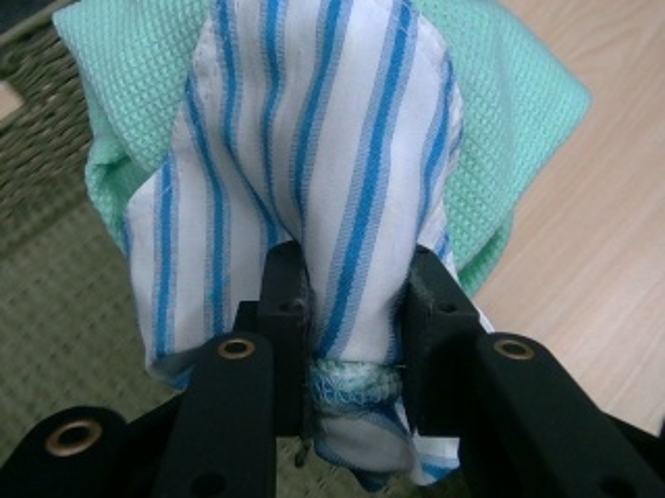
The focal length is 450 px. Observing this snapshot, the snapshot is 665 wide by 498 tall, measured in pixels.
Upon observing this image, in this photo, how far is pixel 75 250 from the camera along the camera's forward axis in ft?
1.043

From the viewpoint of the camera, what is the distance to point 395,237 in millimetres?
87

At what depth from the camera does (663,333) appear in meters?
0.317

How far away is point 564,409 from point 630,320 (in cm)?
31.5

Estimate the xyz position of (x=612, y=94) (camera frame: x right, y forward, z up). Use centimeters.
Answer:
(22.6, 37.6, 12.6)

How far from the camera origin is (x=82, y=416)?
0.059 m

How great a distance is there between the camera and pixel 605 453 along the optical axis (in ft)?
0.170

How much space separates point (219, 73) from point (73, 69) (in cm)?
24.8

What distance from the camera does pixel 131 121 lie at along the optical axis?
10.4 cm

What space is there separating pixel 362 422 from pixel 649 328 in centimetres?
31.2

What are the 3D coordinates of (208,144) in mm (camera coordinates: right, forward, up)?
(-28, 100, 23)

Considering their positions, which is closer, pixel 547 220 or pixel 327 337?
pixel 327 337

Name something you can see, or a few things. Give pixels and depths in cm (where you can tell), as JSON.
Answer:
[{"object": "striped cloth", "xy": [325, 208], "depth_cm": 8.6}, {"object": "mint cloth", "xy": [510, 115]}]

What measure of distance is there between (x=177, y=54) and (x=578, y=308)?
0.312 meters

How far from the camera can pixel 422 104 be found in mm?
89

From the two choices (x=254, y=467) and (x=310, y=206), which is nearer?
(x=254, y=467)

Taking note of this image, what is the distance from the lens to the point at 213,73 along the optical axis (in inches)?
3.72

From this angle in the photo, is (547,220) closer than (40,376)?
No
